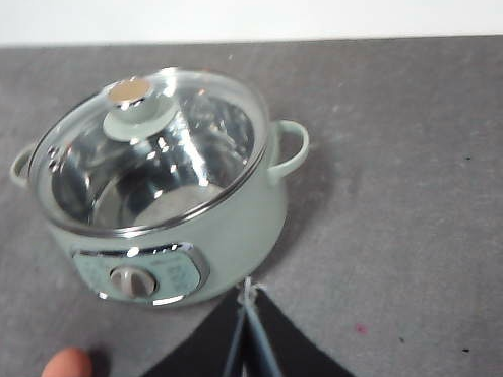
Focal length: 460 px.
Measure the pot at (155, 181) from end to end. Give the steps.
True size ~ 22.5 cm
Opposite edges: (69, 257), (268, 116)
Size in the image = sqrt((268 - 69)**2 + (257 - 116)**2) = 244 px
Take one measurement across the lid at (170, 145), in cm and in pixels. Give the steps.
True size ~ 23.6 cm
Opposite edges: (30, 185), (267, 118)
Size in the image = sqrt((267 - 30)**2 + (185 - 118)**2) = 246 px
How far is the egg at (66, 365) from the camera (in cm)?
40.9
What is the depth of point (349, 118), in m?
0.63
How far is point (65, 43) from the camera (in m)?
0.95
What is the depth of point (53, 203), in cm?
42.6
